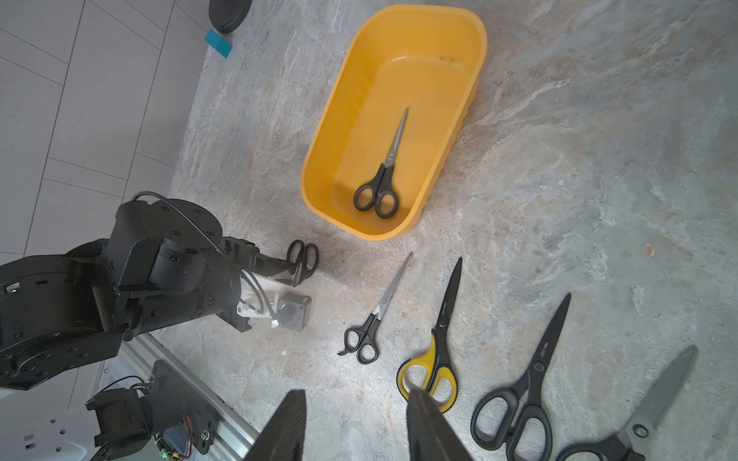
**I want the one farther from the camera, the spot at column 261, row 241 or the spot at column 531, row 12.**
the spot at column 261, row 241

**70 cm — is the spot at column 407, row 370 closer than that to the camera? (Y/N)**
Y

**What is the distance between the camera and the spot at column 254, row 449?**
about 6.2 cm

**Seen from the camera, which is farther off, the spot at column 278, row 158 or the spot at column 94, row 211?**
the spot at column 94, row 211

